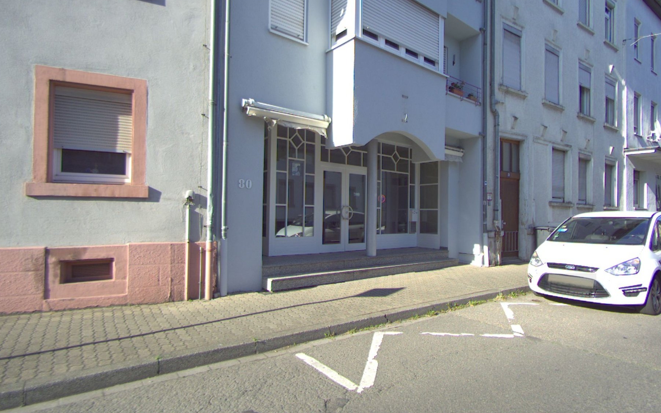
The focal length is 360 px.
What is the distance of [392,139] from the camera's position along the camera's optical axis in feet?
28.3

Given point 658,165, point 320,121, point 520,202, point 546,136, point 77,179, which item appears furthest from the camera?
point 658,165

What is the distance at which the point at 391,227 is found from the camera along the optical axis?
11.6m

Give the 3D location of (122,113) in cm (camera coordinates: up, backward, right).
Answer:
(136, -550, -318)

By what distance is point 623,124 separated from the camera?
15.7 metres

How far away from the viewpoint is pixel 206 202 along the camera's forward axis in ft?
18.8

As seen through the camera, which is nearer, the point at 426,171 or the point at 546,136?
the point at 426,171

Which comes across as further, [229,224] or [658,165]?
[658,165]

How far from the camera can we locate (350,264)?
776cm

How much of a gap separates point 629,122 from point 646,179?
3258mm

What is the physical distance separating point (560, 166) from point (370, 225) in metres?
8.95

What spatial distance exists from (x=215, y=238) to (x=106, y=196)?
1666 mm

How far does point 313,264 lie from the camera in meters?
7.14

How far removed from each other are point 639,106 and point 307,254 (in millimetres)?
18435

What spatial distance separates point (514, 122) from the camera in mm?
10922

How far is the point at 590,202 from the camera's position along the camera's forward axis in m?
14.1

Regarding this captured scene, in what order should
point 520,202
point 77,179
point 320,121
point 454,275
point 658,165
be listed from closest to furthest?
1. point 77,179
2. point 320,121
3. point 454,275
4. point 520,202
5. point 658,165

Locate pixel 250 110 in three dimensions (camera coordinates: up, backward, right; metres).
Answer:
(1.57, -6.11, -1.36)

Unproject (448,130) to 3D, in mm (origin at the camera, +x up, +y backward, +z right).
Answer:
(1918, -9476, 3101)

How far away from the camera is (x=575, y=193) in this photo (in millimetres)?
13621

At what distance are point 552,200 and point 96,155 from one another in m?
13.0

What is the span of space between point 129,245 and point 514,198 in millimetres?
10621
